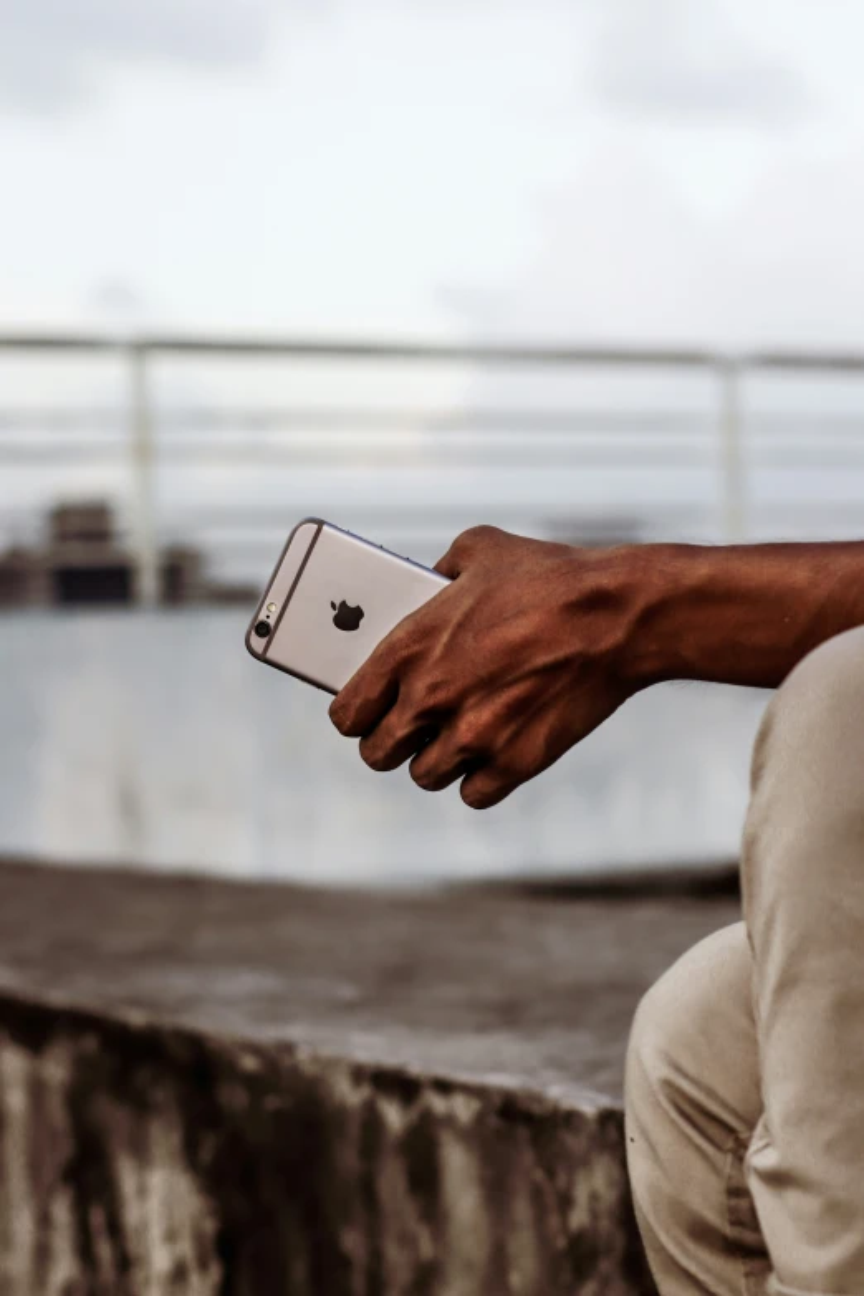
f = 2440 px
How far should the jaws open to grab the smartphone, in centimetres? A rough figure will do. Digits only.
7
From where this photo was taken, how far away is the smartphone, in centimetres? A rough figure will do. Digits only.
113
